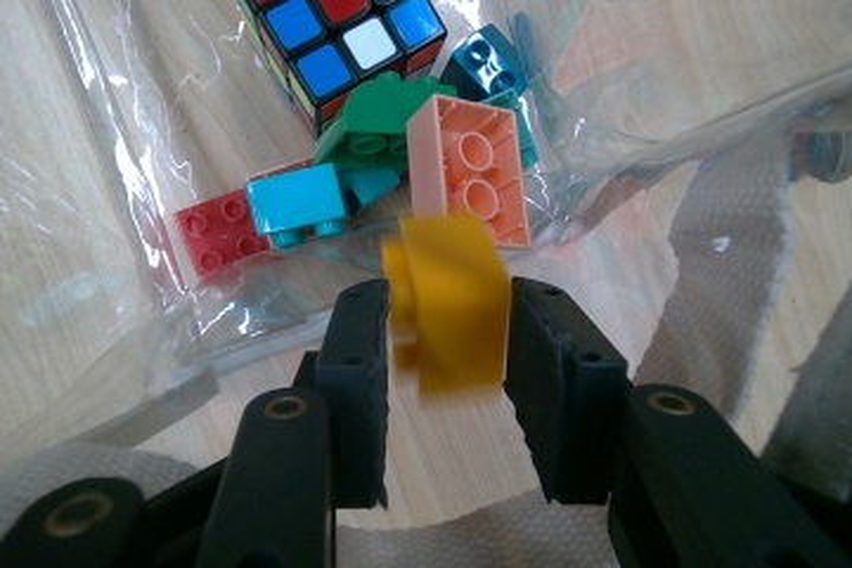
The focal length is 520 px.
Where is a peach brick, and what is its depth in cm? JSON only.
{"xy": [474, 166], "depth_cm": 15.8}
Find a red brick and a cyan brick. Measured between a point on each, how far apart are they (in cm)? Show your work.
Red brick: at (214, 230), depth: about 20.8 cm
Cyan brick: at (299, 199), depth: about 17.8 cm
Offset in the image plane: about 4.1 cm
Depth offset = 20.8 - 17.8 = 3.0 cm
Distance = sqrt(offset in the image plane^2 + depth offset^2) = sqrt(4.1^2 + 3.0^2) = 5.1 cm
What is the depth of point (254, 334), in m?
0.22
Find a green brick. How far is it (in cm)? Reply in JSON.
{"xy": [379, 124], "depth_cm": 17.1}
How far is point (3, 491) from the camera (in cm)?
7.9
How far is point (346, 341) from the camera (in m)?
0.08
